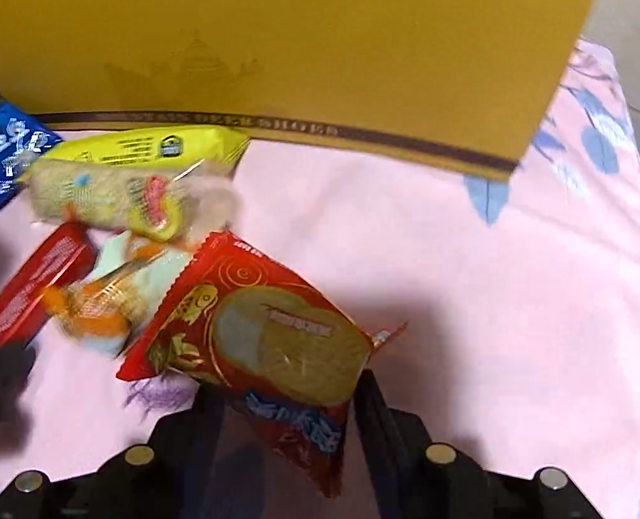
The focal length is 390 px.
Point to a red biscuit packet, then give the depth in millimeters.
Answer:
[257,337], 96 millimeters

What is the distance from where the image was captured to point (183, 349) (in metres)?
0.09

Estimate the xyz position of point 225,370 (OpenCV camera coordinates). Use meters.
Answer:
(-0.023, 0.027, 0.091)

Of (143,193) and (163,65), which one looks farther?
(163,65)

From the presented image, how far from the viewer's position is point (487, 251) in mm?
167

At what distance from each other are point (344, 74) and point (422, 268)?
96 mm

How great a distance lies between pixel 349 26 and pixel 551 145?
137 millimetres

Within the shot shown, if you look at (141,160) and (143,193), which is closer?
(143,193)

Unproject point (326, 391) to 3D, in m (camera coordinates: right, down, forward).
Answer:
(0.002, 0.032, 0.092)

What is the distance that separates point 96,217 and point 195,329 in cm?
10.2

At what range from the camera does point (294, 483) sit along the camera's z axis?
123mm

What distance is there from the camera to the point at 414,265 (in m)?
0.16

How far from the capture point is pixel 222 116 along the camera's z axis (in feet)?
0.66

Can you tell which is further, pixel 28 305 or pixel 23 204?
pixel 23 204

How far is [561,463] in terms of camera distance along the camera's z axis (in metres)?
0.12

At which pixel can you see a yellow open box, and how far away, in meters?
(295, 40), 0.159 meters

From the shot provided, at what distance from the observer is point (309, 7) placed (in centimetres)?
14.2

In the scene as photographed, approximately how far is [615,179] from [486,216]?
0.11m

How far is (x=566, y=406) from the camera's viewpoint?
13.3 centimetres
